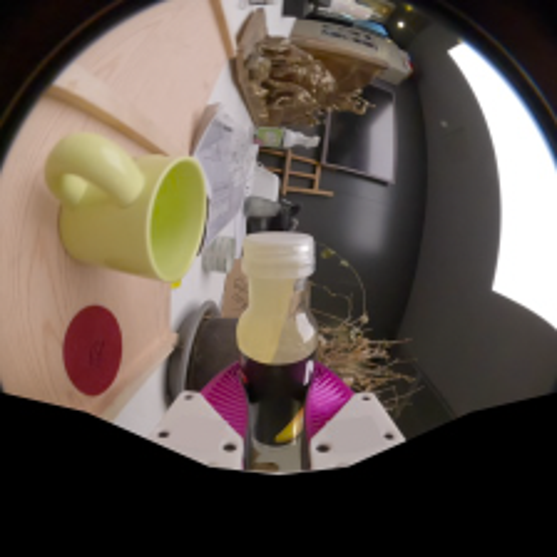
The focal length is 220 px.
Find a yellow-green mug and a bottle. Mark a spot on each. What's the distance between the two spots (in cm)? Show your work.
Yellow-green mug: pixel (142, 215), depth ~ 8.0 cm
Bottle: pixel (277, 331), depth ~ 10.1 cm
Difference in the image plane ~ 8.0 cm
Depth difference = 10.1 - 8.0 = 2.1 cm
Total distance = sqrt(difference in the image plane**2 + depth difference**2) = sqrt(8.0**2 + 2.1**2) = 8.3 cm
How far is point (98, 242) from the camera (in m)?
0.087
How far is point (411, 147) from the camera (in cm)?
208.6
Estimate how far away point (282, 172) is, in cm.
218.3
